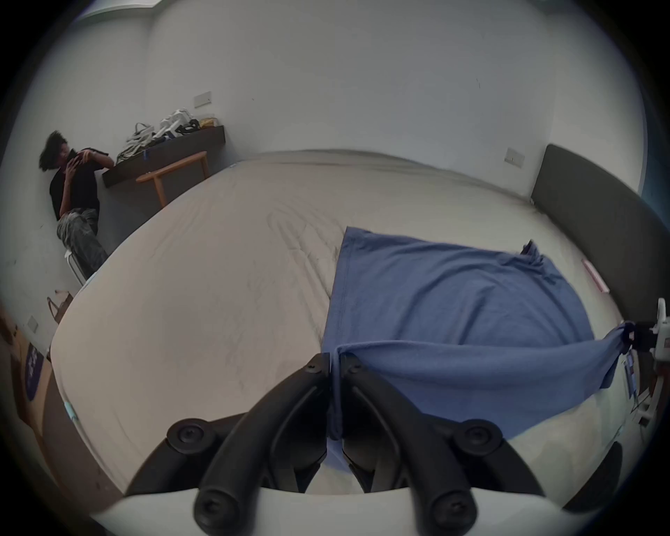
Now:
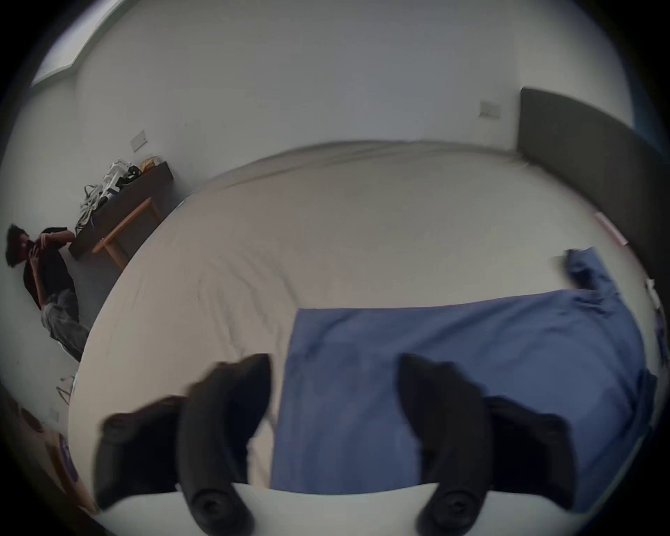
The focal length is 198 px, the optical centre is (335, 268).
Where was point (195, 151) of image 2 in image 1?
[254, 125]
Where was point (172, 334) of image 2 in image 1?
[243, 243]
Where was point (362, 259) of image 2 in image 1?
[391, 229]
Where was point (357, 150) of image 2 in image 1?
[395, 164]
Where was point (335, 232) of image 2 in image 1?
[374, 211]
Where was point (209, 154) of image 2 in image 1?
[267, 131]
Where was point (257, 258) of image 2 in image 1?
[319, 213]
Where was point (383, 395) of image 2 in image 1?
[398, 289]
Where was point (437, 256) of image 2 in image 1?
[438, 239]
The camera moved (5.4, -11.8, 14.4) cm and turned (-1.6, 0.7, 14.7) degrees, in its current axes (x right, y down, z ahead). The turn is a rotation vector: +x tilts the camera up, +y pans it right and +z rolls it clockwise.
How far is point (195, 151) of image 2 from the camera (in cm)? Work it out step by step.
Match in image 1: (254, 125)
Lens distortion: too large to triangulate
Depth by eye ≈ 84.5 cm
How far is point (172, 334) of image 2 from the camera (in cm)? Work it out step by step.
Match in image 1: (243, 243)
Lens distortion: too large to triangulate
Depth by eye ≈ 23.4 cm
